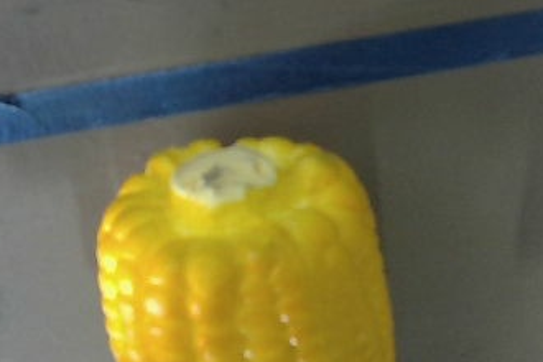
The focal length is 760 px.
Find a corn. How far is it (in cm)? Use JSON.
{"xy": [247, 306], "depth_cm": 11.9}
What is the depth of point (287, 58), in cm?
14.6
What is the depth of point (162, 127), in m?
0.149
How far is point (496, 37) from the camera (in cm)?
15.0
